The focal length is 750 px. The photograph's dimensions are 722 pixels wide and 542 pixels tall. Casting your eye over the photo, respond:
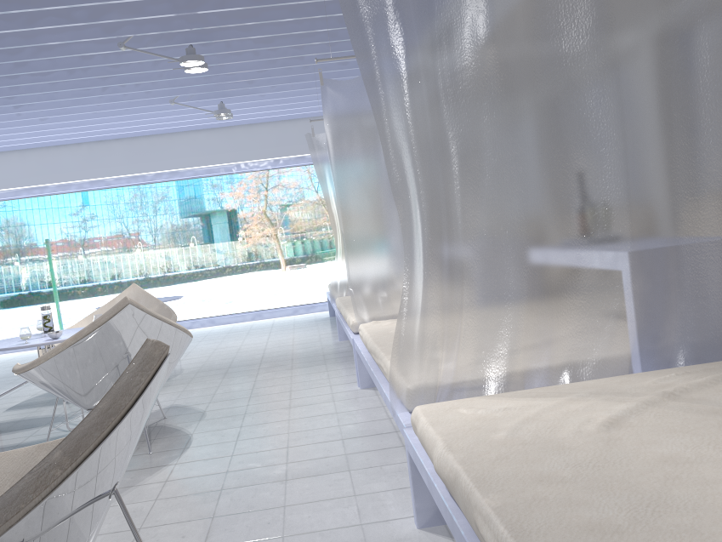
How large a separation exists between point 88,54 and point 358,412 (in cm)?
339

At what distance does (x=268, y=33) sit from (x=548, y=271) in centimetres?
385

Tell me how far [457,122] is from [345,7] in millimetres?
490

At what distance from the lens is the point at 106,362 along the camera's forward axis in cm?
368

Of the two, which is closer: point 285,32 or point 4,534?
point 4,534

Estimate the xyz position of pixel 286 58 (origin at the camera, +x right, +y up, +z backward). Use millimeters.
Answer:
(-655, 1862, -6602)

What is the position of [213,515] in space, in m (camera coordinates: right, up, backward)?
(-0.52, -0.86, -2.65)

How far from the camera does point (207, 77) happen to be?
6895 millimetres

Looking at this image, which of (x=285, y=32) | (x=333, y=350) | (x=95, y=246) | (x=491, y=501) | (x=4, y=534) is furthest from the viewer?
(x=95, y=246)

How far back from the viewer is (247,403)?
14.7 ft

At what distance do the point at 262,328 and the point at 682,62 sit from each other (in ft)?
21.7

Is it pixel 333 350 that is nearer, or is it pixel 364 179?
pixel 364 179

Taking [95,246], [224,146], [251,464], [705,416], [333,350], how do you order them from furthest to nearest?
1. [95,246]
2. [224,146]
3. [333,350]
4. [251,464]
5. [705,416]

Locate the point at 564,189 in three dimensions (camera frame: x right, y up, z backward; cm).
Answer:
(64, 26, -238)

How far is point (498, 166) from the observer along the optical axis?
7.65 feet

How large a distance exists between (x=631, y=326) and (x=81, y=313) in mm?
9991

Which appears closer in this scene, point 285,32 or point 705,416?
point 705,416

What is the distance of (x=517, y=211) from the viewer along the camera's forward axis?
7.65ft

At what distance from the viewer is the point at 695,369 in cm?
218

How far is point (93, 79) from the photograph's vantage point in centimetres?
647

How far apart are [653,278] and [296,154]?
7.42 metres

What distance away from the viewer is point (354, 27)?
232 centimetres

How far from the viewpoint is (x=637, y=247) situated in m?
2.34
